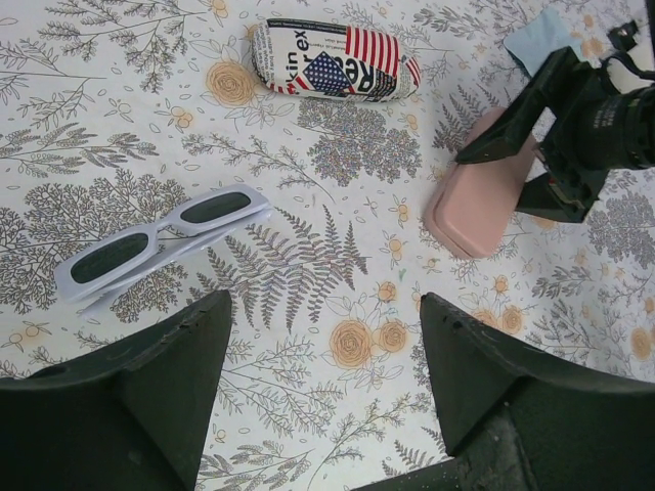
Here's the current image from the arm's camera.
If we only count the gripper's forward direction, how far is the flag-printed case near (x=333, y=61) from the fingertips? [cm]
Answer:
24.5
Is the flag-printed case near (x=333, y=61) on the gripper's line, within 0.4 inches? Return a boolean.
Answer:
False
